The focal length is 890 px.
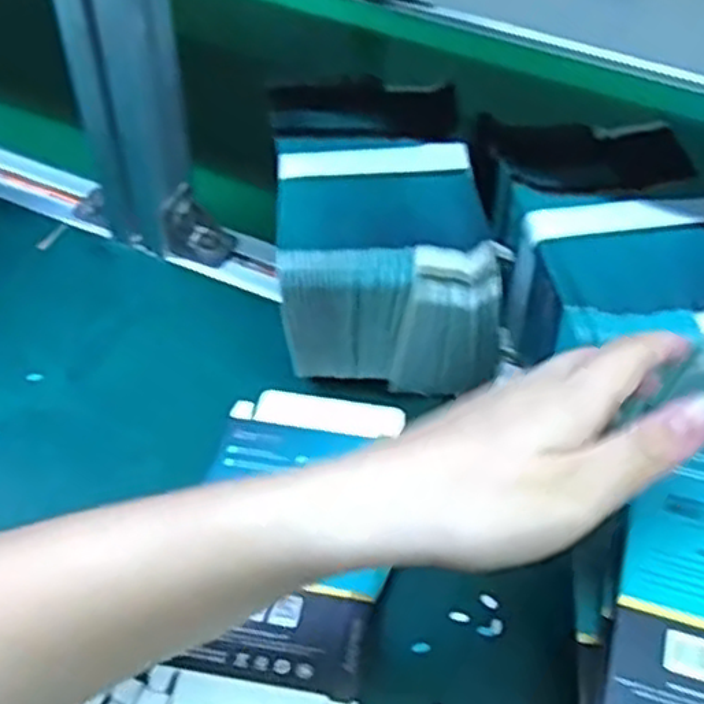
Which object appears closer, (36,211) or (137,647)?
(137,647)

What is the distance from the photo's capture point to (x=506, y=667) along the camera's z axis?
1.279ft

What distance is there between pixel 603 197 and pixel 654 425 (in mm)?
192

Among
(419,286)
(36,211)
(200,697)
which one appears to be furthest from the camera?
(36,211)

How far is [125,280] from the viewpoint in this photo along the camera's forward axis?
537mm

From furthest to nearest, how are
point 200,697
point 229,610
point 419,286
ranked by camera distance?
point 419,286, point 200,697, point 229,610

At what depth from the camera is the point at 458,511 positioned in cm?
27.9

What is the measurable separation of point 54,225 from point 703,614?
432mm

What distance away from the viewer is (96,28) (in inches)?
17.42

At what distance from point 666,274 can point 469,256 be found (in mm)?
93

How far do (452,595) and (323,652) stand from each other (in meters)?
0.068

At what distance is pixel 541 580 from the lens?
0.412 meters

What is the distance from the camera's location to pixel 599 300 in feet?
1.336

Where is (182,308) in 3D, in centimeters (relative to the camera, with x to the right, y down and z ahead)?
(-10.0, -2.5, 52.2)

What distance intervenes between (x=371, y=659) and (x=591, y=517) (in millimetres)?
144

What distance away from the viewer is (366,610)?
39.1cm

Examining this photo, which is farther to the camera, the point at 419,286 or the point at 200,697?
the point at 419,286

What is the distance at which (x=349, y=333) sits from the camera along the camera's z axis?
1.454ft

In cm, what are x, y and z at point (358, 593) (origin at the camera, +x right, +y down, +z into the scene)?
(0.3, 10.9, 39.5)

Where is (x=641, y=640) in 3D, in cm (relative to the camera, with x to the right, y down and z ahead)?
(9.9, 9.9, 30.0)

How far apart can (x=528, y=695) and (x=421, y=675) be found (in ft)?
0.156

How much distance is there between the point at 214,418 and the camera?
458 millimetres

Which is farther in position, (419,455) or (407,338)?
(407,338)
